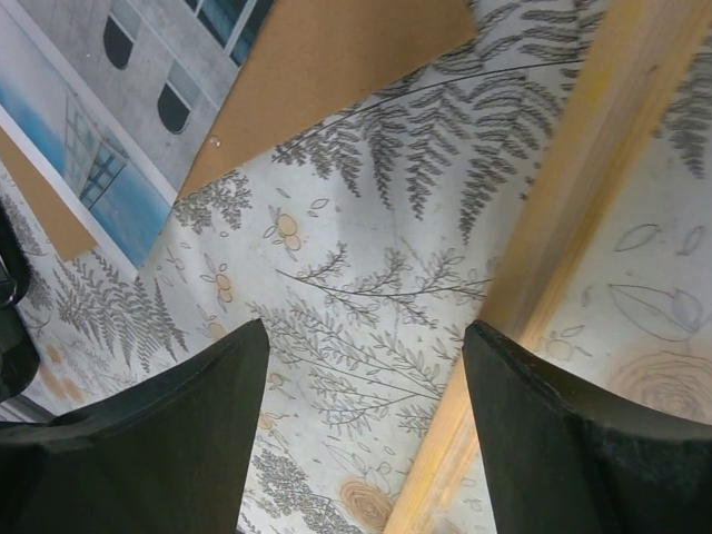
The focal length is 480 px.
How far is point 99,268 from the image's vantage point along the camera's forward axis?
307 millimetres

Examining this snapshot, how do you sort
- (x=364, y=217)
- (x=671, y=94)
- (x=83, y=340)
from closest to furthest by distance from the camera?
(x=671, y=94)
(x=364, y=217)
(x=83, y=340)

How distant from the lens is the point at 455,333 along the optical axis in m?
0.179

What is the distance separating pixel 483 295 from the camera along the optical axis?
0.166 m

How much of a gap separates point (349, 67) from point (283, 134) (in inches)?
1.53

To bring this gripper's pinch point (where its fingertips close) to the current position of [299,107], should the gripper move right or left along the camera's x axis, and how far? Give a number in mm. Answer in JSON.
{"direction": "left", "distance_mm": 22}

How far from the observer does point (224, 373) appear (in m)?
0.105

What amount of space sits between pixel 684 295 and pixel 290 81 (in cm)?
13.9

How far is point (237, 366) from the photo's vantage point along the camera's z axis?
11.5cm

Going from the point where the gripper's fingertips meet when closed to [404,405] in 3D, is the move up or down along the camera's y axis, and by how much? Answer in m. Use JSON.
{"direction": "down", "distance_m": 0.041}

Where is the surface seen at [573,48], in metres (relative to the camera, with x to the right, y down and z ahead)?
(0.055, -0.056, 0.121)

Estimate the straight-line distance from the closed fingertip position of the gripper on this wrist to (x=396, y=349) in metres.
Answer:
0.053

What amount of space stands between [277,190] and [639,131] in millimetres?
129

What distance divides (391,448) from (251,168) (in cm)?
14.3

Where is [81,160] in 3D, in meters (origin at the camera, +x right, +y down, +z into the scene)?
(-0.145, -0.056, 0.256)

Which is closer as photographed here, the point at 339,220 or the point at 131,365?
the point at 339,220

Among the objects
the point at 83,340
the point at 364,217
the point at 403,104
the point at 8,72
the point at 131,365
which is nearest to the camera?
the point at 403,104

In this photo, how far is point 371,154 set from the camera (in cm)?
16.6

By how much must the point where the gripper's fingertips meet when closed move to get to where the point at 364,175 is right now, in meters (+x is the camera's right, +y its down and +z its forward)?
(0.000, -0.053, 0.022)

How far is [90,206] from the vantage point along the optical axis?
0.272 meters

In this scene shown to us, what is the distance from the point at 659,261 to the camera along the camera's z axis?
5.15 inches

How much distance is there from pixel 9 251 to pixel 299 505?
27.6 centimetres

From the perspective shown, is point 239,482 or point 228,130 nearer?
point 239,482

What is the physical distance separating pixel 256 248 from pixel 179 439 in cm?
14.3

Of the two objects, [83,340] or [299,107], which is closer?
[299,107]

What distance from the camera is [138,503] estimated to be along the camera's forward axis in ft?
0.220

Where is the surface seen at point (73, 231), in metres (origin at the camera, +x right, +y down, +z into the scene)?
(-0.175, -0.022, 0.300)
